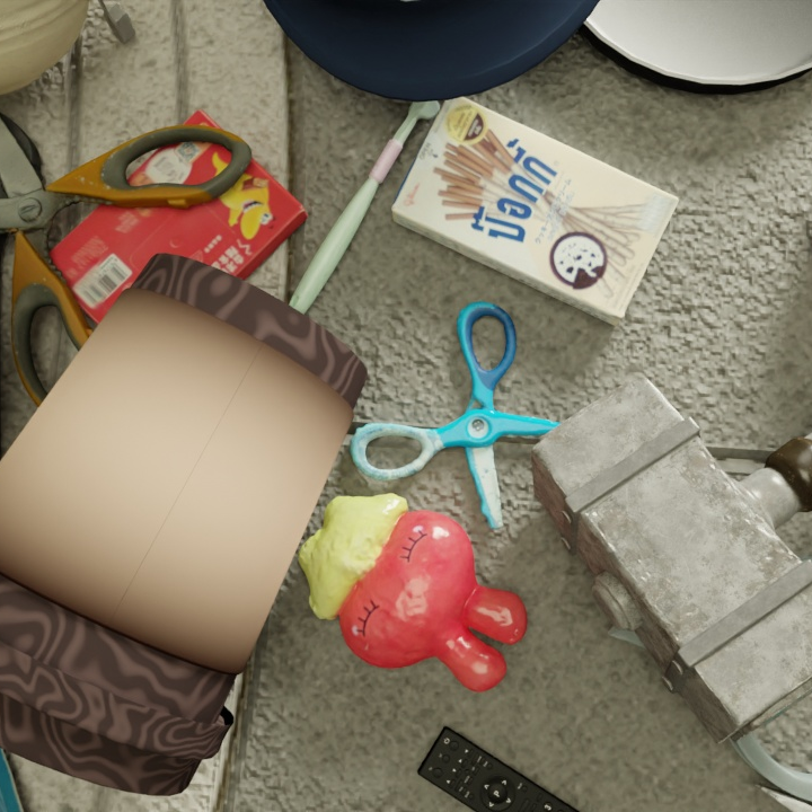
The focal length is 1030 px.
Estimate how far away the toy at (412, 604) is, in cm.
57.3
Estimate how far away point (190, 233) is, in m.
0.599
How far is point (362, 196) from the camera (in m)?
0.608
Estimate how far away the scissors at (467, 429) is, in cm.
60.2
